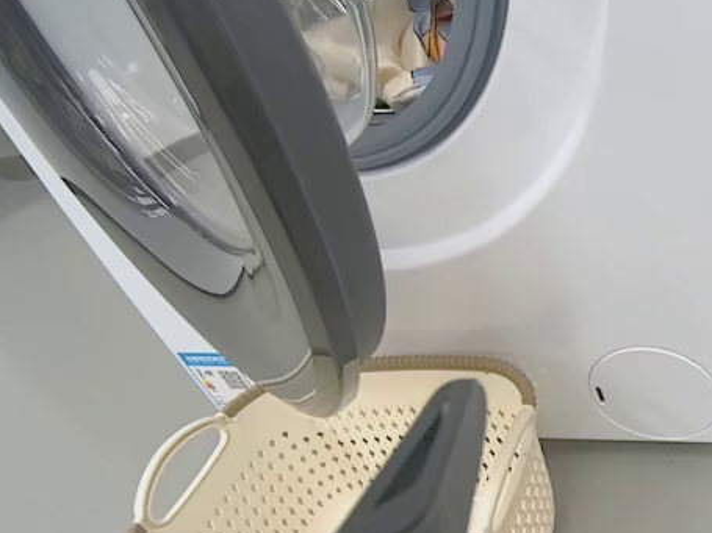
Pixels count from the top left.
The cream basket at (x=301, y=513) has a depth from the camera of 69.2 centimeters.
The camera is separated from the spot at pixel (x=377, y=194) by 56.5 centimeters.
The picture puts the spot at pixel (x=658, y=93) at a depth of 39.5 centimeters.
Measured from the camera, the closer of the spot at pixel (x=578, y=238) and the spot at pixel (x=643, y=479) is the spot at pixel (x=578, y=238).
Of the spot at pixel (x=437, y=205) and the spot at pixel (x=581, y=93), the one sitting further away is the spot at pixel (x=437, y=205).
